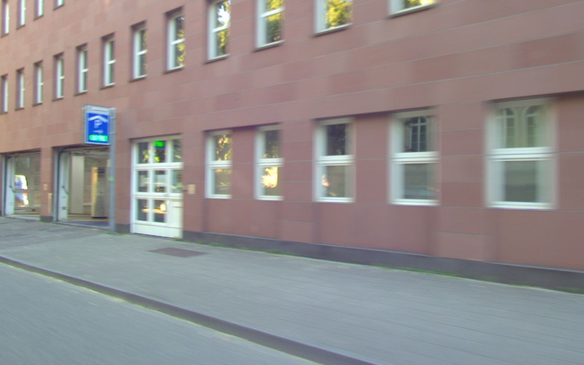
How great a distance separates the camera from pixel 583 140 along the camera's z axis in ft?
19.6

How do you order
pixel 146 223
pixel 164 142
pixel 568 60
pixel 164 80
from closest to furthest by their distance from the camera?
pixel 568 60 → pixel 164 80 → pixel 146 223 → pixel 164 142

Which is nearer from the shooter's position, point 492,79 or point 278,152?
point 492,79

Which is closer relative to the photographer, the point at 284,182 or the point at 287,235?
the point at 287,235

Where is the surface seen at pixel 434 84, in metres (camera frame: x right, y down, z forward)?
(2.17, -1.45, 6.95)

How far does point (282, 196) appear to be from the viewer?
899 centimetres

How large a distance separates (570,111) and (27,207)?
769 inches

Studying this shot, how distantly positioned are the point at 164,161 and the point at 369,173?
753cm

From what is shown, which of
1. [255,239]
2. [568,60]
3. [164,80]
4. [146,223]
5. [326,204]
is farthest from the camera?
[146,223]

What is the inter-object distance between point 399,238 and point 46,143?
12.5m

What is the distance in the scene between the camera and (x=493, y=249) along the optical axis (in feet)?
21.5

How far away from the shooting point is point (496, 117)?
6.67 metres

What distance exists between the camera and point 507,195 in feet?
21.7

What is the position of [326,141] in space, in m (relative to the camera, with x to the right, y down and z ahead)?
(0.65, -0.76, 8.58)

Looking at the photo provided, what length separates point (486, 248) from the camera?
6.53 m

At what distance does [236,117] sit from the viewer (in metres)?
9.42

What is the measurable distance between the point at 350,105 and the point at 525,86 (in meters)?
2.65

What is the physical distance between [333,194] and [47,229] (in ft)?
31.2

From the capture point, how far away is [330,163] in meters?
8.32

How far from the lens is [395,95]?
7.35 meters

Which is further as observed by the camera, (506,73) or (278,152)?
(278,152)

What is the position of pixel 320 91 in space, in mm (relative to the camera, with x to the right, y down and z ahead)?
(518, -1629, 8204)

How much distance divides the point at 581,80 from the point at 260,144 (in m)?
5.52
